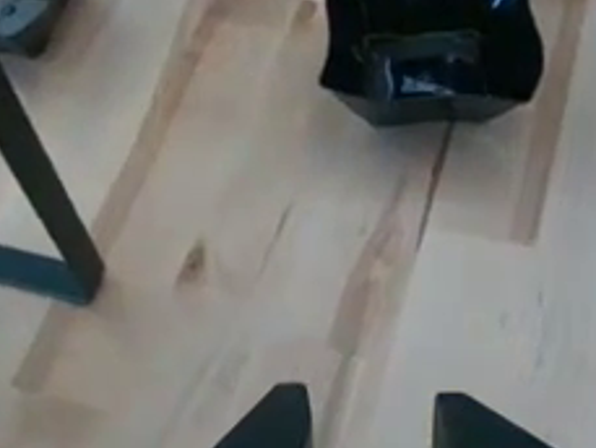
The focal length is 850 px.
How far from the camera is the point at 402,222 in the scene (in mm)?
339

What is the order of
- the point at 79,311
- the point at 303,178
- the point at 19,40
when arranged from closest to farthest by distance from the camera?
1. the point at 79,311
2. the point at 303,178
3. the point at 19,40

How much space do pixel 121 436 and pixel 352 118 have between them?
166 mm

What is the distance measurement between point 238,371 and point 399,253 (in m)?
0.08

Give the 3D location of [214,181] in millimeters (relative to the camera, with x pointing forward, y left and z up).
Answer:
(357, 35, 18)

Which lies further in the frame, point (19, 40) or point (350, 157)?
point (19, 40)

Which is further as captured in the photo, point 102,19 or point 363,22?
point 102,19

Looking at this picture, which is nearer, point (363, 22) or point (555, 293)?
point (555, 293)

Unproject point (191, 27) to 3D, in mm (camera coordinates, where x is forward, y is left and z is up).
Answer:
(408, 51, 93)

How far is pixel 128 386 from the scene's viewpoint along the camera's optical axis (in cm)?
30.7

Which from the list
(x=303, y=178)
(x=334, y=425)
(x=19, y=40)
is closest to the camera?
(x=334, y=425)

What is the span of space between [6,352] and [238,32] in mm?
183

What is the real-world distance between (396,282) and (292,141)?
8.2 cm

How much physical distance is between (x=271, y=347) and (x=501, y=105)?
13.3 cm

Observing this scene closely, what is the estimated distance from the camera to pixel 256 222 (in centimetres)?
34.3

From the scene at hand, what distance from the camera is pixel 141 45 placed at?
40.4 centimetres

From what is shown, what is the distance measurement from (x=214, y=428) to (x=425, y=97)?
6.04 inches

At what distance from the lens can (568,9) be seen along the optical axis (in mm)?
399

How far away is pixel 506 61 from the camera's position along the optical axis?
36.0cm

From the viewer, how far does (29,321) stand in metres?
0.32

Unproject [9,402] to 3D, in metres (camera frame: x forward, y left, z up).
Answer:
(0.306, 0.106, -0.066)

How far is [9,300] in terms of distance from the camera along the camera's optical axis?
0.33 meters

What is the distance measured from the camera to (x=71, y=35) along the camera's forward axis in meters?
0.41
